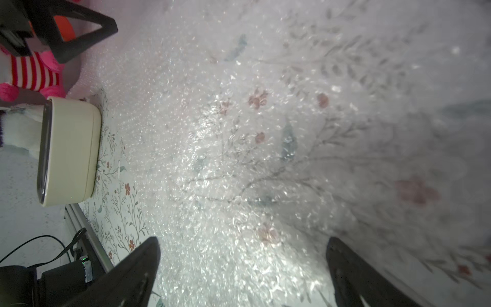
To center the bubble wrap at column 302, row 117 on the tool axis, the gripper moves 3.9 centimeters right and 5.5 centimeters up.
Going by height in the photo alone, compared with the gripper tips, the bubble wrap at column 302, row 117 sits higher.
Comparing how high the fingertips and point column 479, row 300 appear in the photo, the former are higher.
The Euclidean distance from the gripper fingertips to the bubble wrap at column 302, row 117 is 8.4 centimeters.
